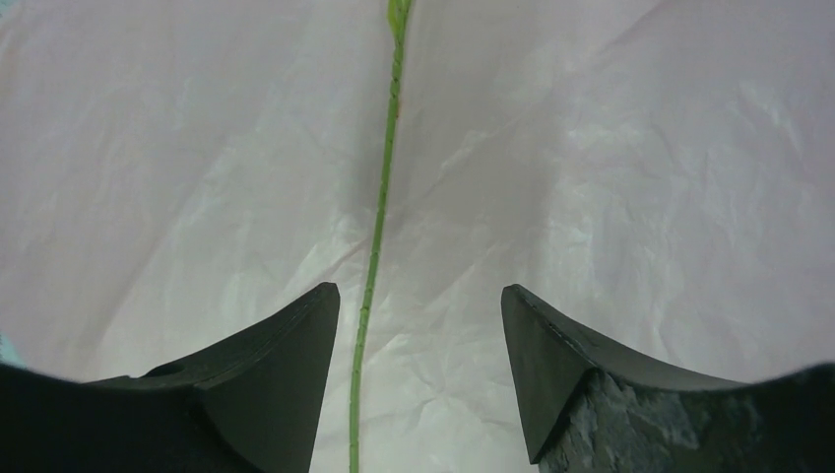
In this wrist-cam shot, is the paper @ <612, 177> right of the fingers?
=> yes
how far do the fingers have to go forward to get to the paper @ <612, 177>
In centimeters, please. Tell me briefly.
=> Approx. 11.0 cm.
